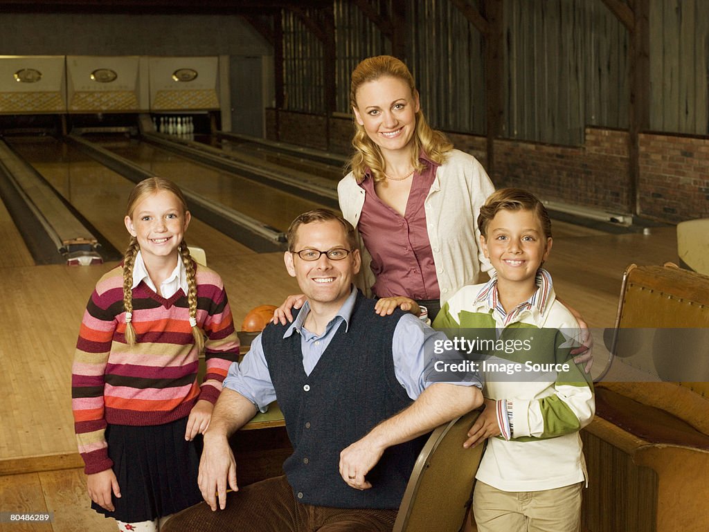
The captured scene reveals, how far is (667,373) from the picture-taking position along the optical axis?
7.96 ft

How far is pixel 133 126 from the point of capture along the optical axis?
15766mm

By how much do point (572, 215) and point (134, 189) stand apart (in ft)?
19.5

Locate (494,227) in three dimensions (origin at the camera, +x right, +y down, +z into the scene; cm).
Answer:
(28, -8, 179)

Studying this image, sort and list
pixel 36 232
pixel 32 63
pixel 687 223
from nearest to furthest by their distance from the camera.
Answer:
pixel 687 223 → pixel 36 232 → pixel 32 63

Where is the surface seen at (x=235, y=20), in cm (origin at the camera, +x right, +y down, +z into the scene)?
(-204, -423, 1556)

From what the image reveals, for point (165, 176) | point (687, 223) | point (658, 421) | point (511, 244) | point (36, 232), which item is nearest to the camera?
point (511, 244)

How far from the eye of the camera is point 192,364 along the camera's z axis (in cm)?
201

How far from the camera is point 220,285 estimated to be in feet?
6.77

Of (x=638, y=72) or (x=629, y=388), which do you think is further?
(x=638, y=72)

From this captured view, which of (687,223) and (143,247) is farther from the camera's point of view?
(687,223)

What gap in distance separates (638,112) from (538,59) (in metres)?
1.68

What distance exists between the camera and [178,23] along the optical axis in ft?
49.6

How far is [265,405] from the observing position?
1966 millimetres

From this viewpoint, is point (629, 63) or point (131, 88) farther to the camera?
point (131, 88)

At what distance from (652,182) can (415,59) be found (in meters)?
4.62

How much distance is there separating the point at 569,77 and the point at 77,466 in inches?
265

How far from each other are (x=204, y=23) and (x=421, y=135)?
1382cm

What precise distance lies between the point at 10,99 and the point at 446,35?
7.83 metres

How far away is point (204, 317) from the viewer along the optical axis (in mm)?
2025

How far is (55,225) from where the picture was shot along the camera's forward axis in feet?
22.8

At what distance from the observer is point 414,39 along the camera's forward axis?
37.0 ft

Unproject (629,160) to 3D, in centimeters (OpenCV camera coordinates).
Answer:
(233, -90, 764)
